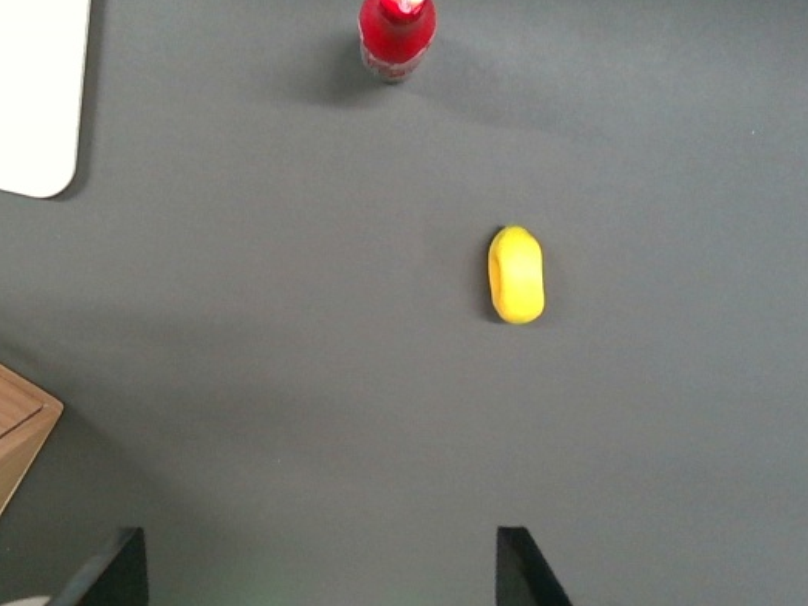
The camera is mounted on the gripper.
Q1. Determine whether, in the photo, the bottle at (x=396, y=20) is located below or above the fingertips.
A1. In the photo, the bottle at (x=396, y=20) is above the fingertips.

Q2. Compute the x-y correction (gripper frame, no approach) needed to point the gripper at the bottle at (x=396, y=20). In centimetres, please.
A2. I'd say 3.4 centimeters to the right and 20.6 centimeters up.

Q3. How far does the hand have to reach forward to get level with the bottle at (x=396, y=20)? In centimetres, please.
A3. About 20.7 centimeters, forward only.

